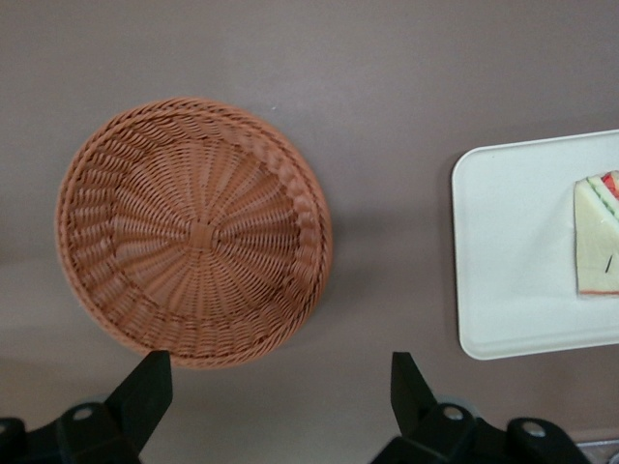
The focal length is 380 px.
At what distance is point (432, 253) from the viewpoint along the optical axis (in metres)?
0.455

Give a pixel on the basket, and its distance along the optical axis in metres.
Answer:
(193, 233), 0.434 metres

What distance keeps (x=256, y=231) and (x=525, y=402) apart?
0.425 metres

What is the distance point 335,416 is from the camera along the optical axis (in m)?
0.504

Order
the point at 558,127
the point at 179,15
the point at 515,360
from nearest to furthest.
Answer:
1. the point at 179,15
2. the point at 558,127
3. the point at 515,360

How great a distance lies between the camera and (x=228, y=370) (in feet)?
1.601

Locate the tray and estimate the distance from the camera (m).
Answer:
(503, 260), 0.456 m

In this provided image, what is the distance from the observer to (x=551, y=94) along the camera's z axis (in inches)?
16.38

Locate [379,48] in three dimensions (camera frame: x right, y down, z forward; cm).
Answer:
(7.3, -20.4, 40.5)

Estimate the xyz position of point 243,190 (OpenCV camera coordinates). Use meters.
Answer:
(-0.077, -0.052, 0.422)

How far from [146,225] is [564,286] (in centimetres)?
51.3

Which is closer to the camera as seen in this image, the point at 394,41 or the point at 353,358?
the point at 394,41

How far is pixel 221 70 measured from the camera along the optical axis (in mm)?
408

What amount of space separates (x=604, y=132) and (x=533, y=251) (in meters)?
0.152

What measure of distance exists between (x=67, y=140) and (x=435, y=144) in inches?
16.51

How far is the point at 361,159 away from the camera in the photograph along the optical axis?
0.430 meters

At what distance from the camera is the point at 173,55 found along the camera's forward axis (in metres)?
0.405

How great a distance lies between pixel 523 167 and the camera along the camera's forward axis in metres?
0.432

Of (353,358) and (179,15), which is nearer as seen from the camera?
(179,15)

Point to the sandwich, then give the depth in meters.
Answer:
[600, 237], 0.414 meters
